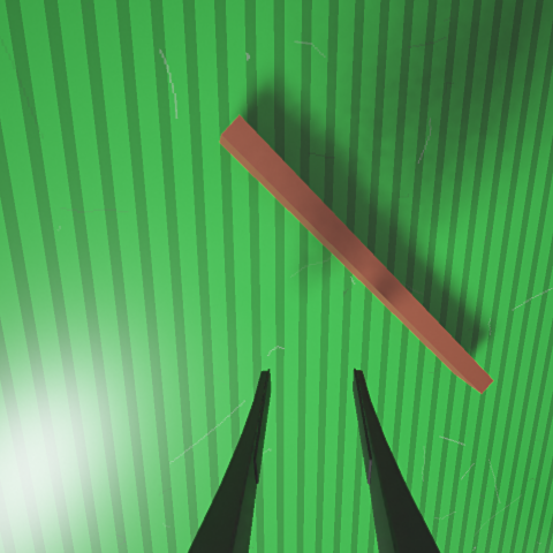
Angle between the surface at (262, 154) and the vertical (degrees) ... 90
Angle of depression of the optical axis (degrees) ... 73
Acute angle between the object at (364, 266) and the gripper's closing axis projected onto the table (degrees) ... 45
